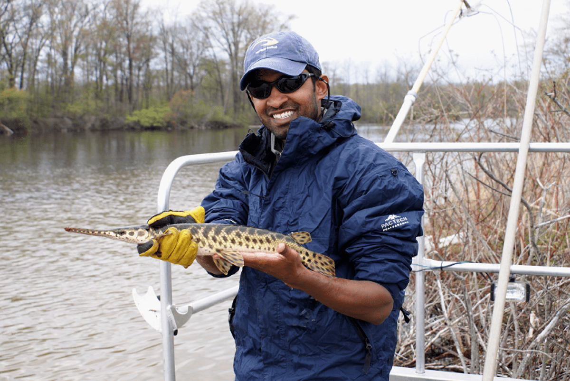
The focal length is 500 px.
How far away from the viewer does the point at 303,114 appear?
215 cm

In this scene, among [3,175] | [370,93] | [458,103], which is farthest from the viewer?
[370,93]

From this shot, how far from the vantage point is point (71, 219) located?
11.4 meters

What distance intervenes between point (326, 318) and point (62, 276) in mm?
6957

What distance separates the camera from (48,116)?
48.7m

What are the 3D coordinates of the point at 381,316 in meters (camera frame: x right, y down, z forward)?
(0.36, 0.47, 1.88)

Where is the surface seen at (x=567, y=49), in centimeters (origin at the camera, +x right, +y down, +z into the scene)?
(328, -163, 583)

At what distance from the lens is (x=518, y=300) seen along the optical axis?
2.90 meters

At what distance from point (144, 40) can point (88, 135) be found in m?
22.3

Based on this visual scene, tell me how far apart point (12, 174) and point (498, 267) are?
18967mm

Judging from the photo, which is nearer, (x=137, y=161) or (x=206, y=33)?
(x=137, y=161)

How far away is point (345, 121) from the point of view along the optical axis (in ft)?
6.71

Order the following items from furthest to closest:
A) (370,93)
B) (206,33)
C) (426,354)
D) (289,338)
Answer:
(206,33)
(370,93)
(426,354)
(289,338)

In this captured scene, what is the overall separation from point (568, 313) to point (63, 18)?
59.6 metres

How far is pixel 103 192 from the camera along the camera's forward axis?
1507 cm

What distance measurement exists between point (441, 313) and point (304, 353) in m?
3.19

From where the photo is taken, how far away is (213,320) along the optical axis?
6297mm

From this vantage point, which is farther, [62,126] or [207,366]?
[62,126]

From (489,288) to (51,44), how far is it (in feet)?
191

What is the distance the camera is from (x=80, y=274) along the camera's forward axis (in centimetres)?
788

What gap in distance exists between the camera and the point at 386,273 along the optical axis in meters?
1.82

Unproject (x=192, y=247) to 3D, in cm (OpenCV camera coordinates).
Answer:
(-37, 23, 201)
